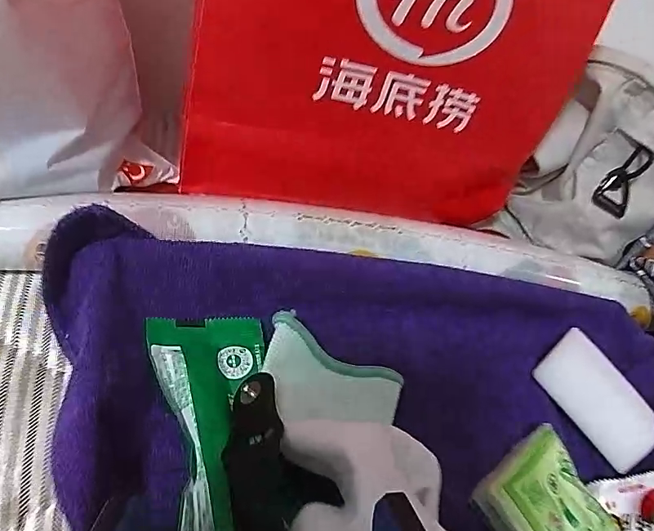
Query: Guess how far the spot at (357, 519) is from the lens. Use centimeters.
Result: 14.0
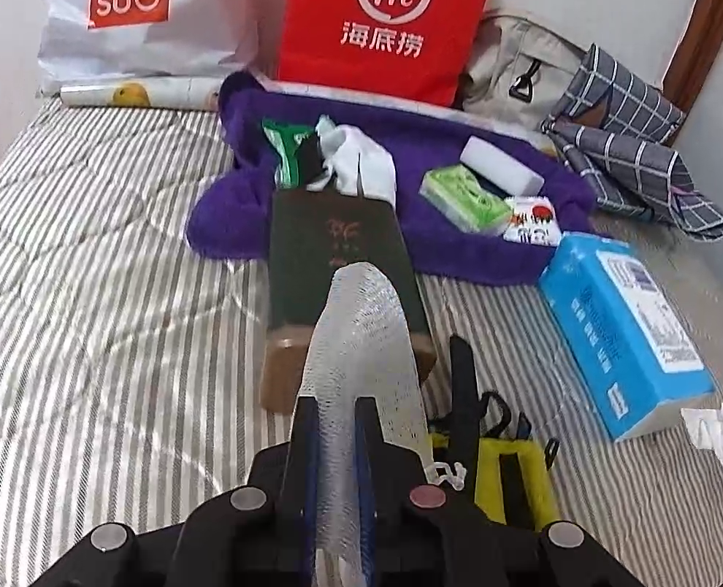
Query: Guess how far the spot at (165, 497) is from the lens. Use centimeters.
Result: 18.5
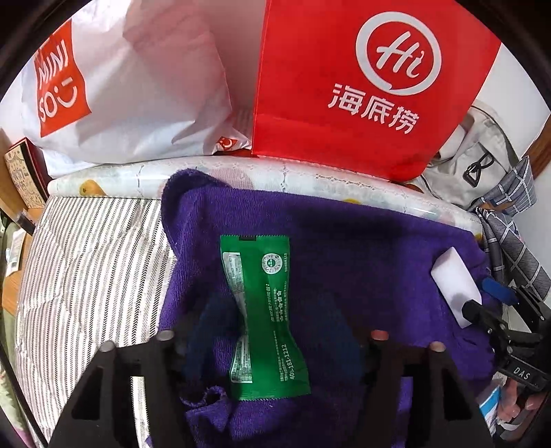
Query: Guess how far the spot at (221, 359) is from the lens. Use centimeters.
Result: 12.1
